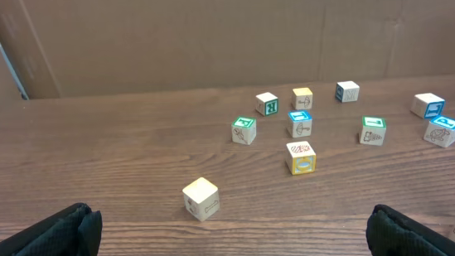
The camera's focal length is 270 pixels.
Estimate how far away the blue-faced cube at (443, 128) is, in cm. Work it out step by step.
True size ≈ 4.0 cm
Endpoints: (437, 144), (448, 118)
Apparent size = √((448 − 437)² + (144 − 118)²) = 28 px
Depth = focal length × true size / apparent size = 270 × 4.0 / 28 = 38.6 cm
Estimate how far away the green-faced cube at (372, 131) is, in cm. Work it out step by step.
True size ≈ 4.1 cm
Endpoints: (371, 144), (374, 117)
Apparent size = √((374 − 371)² + (144 − 117)²) = 27 px
Depth = focal length × true size / apparent size = 270 × 4.1 / 27 = 41.0 cm
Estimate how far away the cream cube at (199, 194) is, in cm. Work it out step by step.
True size ≈ 4.1 cm
Endpoints: (191, 183), (212, 213)
Apparent size = √((212 − 191)² + (213 − 183)²) = 37 px
Depth = focal length × true size / apparent size = 270 × 4.1 / 37 = 29.9 cm
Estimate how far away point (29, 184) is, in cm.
38.1
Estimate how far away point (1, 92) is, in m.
0.653
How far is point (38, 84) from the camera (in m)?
0.690
